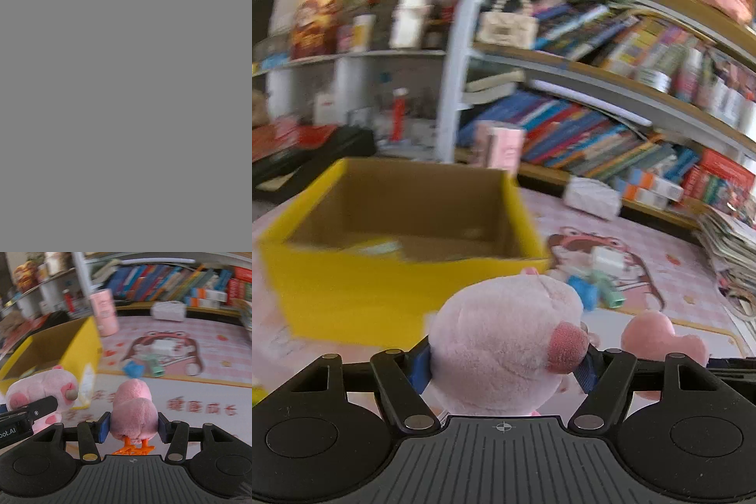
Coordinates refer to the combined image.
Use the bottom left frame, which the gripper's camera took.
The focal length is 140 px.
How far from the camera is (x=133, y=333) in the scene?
1.580ft

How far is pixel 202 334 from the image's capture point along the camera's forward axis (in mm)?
409

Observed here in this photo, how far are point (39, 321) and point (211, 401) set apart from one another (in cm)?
97.7

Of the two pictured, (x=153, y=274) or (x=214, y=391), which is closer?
(x=214, y=391)

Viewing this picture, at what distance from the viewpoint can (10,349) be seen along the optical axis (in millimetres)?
701

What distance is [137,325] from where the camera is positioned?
1.711 feet

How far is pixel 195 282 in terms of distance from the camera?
463mm

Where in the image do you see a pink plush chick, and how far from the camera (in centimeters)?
(132, 409), 11.4 centimeters

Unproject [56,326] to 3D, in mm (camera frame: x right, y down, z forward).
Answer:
(-207, -154, 377)

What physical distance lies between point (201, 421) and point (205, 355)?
7.57 inches

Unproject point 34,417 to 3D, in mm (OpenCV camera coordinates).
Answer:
(-97, 42, 127)

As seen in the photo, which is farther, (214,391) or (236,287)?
(236,287)

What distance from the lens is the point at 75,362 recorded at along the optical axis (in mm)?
261

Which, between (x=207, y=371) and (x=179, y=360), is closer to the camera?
(x=207, y=371)

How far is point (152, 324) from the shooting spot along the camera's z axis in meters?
0.51

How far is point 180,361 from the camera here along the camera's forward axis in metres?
0.34

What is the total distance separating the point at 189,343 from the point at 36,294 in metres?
1.36

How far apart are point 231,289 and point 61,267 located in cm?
78.5

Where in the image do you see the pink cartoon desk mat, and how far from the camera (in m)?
[205,376], 0.288 m
